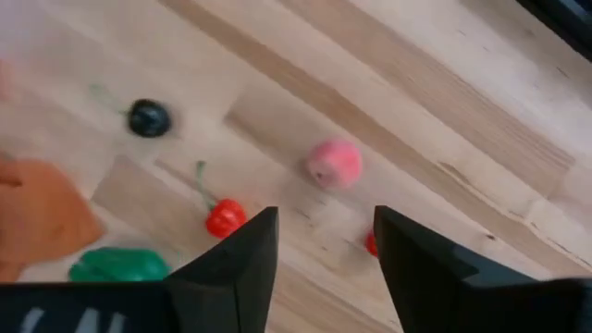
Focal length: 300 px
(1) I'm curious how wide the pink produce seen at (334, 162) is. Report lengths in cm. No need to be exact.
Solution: Approx. 4 cm.
